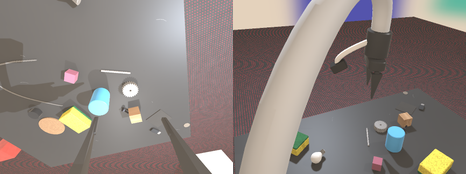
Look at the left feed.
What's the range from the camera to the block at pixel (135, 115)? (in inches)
roughly 11.5 inches
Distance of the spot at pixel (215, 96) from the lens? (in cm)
roughly 122.6 centimetres
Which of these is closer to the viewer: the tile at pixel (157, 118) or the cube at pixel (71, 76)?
the cube
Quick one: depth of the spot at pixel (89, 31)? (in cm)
roughly 21.3 centimetres
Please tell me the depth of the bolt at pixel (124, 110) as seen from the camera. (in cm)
roughly 31.3 centimetres
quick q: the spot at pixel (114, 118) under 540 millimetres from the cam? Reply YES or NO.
YES
